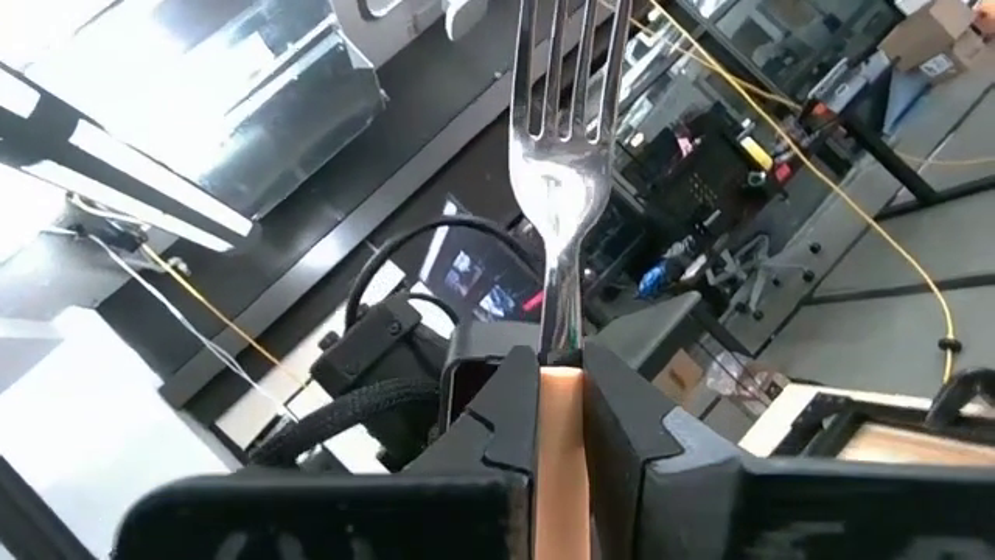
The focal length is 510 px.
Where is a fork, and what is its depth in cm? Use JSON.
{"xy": [562, 154], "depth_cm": 11.9}
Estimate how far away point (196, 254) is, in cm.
343.9
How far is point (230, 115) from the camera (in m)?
2.706
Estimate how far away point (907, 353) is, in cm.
213.4
